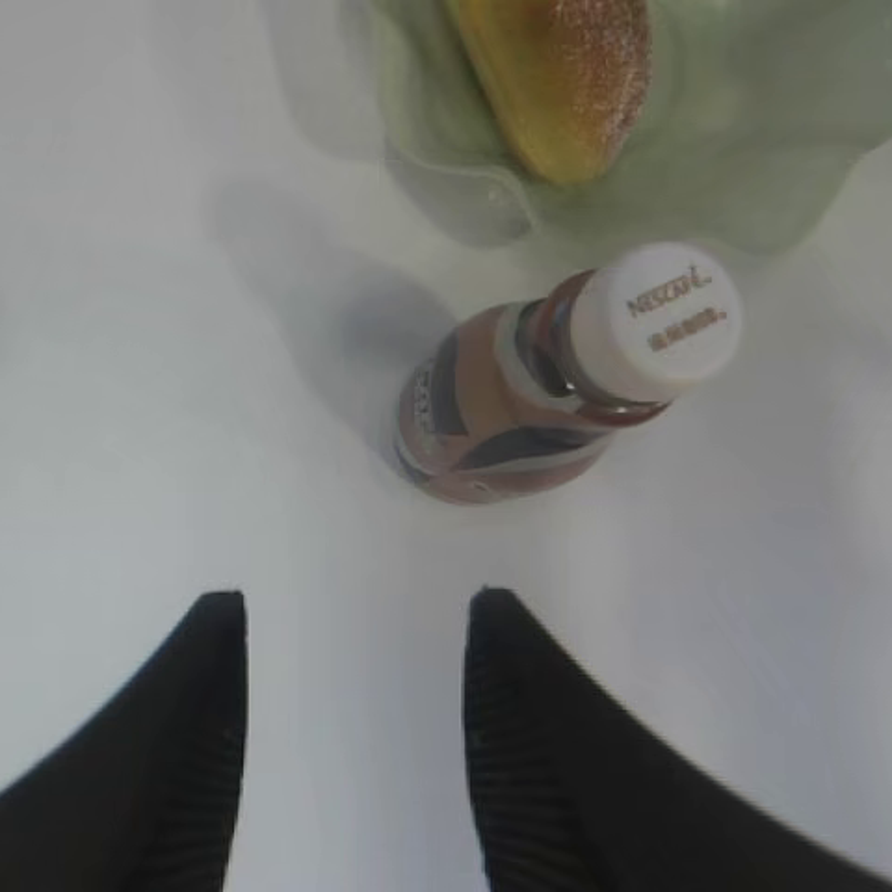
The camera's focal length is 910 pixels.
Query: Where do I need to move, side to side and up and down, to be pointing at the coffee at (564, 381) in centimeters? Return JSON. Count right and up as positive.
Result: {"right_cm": 4.9, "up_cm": 0.4}
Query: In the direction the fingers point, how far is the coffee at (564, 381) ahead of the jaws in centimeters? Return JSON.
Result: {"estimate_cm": 10.1}
